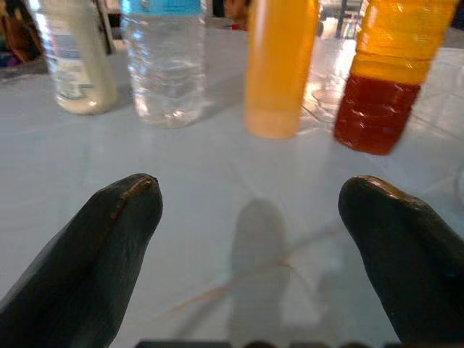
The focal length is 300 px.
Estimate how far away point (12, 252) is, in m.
0.155
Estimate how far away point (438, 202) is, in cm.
19.7
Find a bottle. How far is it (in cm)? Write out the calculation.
Position in the image: (400, 38)
Endpoints: (353, 58), (423, 80)
Span in pixels = √((423 - 353)² + (80 - 58)²) = 73 px
True span ≈ 5.2 cm
Distance = focal length × true span / span in pixels = 300 × 5.2 / 73 = 21.4 cm
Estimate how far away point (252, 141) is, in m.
0.262
